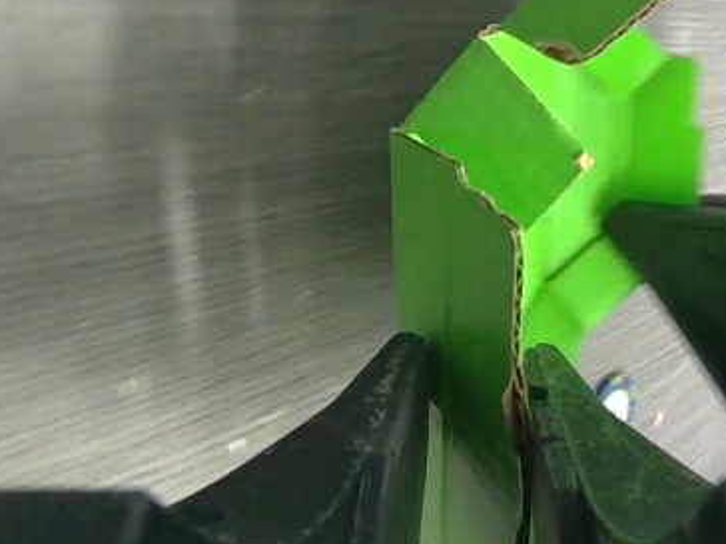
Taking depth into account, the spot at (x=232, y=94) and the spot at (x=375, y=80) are 1.6 inches apart.
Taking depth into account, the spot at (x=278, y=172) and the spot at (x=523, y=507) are 3.9 inches apart.
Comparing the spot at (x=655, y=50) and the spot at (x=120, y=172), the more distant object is the spot at (x=655, y=50).
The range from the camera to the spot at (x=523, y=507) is 4.8 inches.
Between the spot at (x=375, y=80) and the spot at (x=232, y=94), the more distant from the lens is the spot at (x=375, y=80).
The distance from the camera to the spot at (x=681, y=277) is 9.9 inches.
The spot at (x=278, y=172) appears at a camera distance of 7.5 inches.
